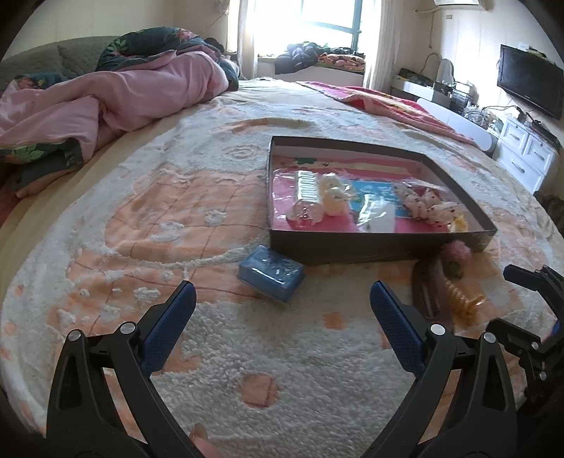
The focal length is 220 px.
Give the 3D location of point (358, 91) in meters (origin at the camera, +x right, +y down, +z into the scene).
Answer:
(0.556, -0.956, 1.281)

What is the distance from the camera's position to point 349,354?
0.12 m

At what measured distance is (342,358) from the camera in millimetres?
120

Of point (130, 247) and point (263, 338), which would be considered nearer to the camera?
point (263, 338)

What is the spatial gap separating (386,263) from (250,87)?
4.078ft

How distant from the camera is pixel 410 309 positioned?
7.7cm

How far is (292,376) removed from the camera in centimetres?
11.1

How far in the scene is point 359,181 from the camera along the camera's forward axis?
0.981 feet

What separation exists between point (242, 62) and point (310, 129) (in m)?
2.22

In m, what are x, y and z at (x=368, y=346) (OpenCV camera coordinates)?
(0.061, 0.085, 0.126)

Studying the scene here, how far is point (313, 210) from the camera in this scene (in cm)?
18.8

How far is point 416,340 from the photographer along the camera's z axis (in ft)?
0.20

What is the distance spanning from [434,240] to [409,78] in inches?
122.36

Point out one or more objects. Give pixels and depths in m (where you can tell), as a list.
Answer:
- pink duvet (106,102)
- white dresser (529,155)
- small blue case (270,274): 0.148 m
- dark shallow box (381,247): 0.175 m
- TV (529,85)
- brown hair clip (428,289): 0.144 m

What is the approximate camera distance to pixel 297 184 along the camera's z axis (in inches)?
8.49

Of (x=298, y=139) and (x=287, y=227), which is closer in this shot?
(x=287, y=227)

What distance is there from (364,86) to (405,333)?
300.3cm

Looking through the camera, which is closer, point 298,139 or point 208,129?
point 298,139
